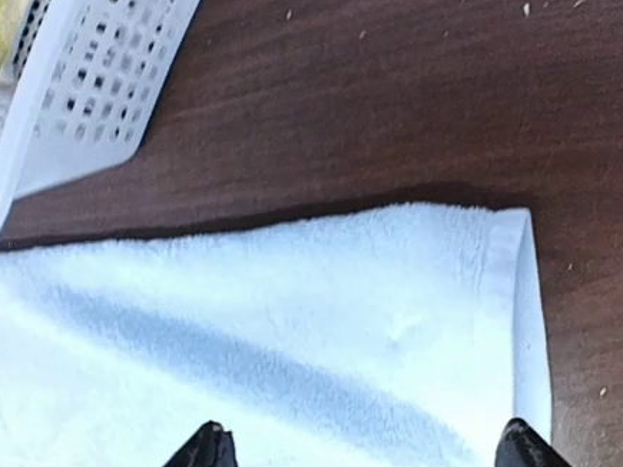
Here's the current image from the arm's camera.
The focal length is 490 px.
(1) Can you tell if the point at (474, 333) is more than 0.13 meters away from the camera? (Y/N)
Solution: Y
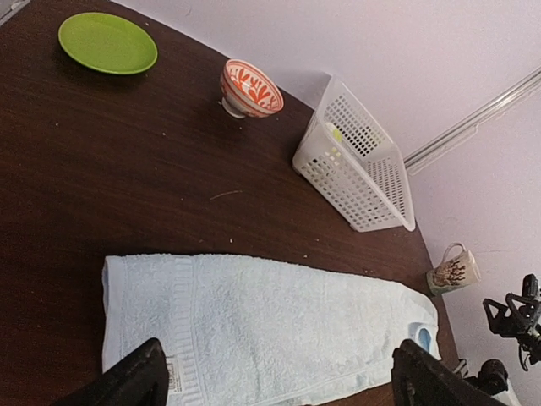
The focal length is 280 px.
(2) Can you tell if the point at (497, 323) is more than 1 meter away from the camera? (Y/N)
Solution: N
